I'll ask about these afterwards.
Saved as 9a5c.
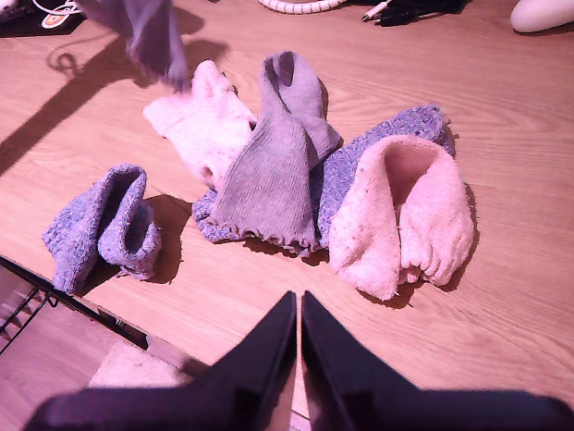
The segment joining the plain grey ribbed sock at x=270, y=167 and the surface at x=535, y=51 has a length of 290 mm.
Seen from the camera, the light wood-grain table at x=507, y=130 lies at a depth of 354 mm.
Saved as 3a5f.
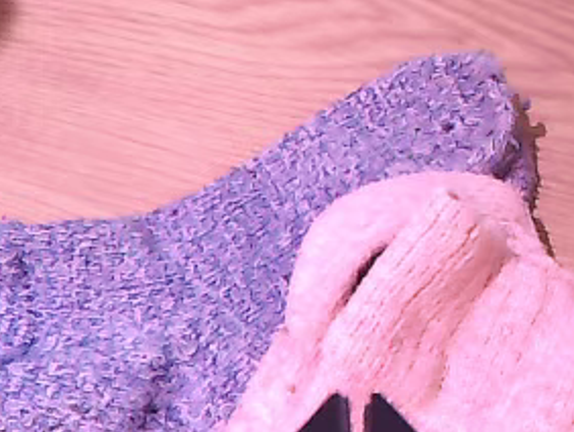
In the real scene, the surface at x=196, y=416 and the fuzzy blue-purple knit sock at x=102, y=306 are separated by 46 mm, point to point.
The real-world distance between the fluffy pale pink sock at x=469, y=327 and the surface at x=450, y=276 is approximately 20 mm.
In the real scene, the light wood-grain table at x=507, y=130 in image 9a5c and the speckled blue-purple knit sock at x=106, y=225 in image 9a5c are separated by 342 mm, point to point.
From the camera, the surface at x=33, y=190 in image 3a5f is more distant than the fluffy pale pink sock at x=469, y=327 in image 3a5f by 89 mm.
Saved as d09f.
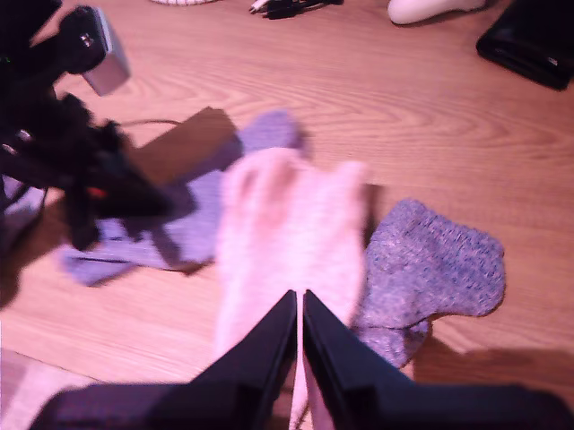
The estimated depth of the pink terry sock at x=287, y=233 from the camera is 316 mm.
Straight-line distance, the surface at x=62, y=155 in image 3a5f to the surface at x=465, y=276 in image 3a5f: 163 mm.
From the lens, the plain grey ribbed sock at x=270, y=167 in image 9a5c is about 320 mm away.
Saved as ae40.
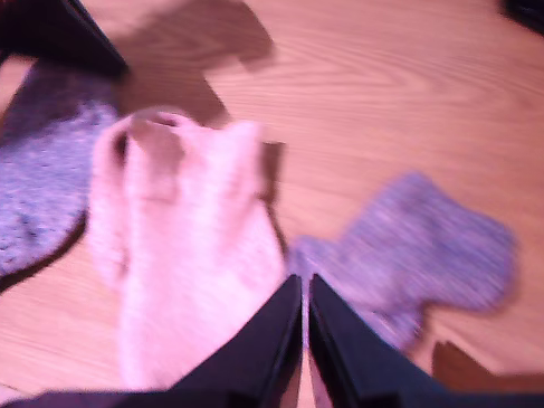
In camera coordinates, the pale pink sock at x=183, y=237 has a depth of 318 mm.
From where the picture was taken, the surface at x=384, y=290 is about 274 mm away.
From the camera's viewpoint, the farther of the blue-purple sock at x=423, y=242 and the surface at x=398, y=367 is the blue-purple sock at x=423, y=242.
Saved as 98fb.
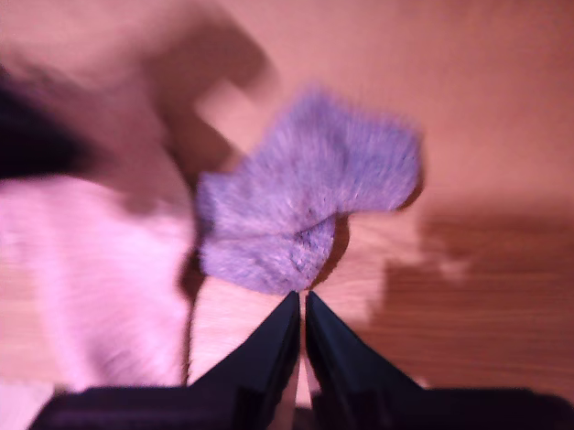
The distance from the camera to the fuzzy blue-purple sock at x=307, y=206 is 235 mm.
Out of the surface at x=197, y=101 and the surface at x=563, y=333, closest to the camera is the surface at x=563, y=333.
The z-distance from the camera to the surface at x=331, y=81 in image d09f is 413 mm.
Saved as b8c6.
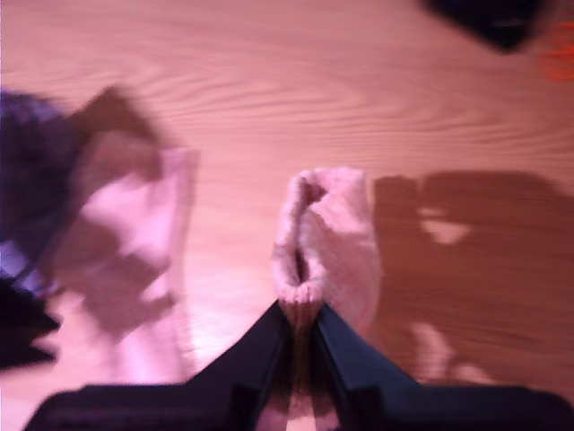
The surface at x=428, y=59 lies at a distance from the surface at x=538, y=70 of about 90 mm.
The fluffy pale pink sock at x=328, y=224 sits 140 mm from the camera.
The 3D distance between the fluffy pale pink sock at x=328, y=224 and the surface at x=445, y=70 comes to 264 mm.
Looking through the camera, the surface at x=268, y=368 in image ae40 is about 86 mm away.
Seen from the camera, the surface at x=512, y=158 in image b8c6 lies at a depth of 327 mm.
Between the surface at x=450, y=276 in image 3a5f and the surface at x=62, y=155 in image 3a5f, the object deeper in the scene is the surface at x=62, y=155 in image 3a5f.
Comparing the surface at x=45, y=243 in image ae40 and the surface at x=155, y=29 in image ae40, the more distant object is the surface at x=155, y=29 in image ae40.
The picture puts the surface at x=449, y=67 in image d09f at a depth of 404 mm.
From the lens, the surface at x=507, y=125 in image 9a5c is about 358 mm away.
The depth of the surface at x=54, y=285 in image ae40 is 341 mm.
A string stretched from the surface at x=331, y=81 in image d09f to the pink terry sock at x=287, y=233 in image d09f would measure 184 mm.
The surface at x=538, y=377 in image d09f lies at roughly 273 mm from the camera.
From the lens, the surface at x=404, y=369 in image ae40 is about 84 mm away.
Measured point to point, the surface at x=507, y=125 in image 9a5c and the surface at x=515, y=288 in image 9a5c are 152 mm apart.
